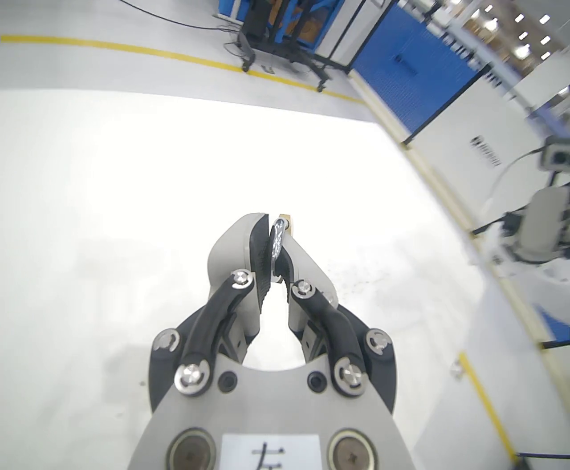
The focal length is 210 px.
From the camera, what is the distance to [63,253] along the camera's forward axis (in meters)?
0.176

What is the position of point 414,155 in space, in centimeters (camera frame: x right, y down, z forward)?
(181.6, -105.4, 275.6)

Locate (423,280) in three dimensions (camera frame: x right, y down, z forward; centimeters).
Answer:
(29.1, 8.9, 41.4)

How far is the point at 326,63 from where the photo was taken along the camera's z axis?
2875 millimetres

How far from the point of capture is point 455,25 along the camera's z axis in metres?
2.274

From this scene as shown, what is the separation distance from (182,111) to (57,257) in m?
0.254

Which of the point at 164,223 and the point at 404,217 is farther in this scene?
the point at 404,217

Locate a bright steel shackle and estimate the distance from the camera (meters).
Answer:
(277, 240), 0.112 meters

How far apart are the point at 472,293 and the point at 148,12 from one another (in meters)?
2.889

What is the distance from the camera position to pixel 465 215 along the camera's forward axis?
2.515m

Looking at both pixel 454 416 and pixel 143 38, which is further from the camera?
pixel 143 38

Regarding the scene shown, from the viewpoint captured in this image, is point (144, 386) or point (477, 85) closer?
point (144, 386)

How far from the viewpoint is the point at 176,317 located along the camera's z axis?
197 mm

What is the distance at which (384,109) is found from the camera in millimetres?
2915

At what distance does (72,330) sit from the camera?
0.158 m

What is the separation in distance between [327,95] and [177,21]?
1675mm

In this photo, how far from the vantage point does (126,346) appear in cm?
17.1

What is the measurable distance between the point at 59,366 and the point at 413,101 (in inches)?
142.68
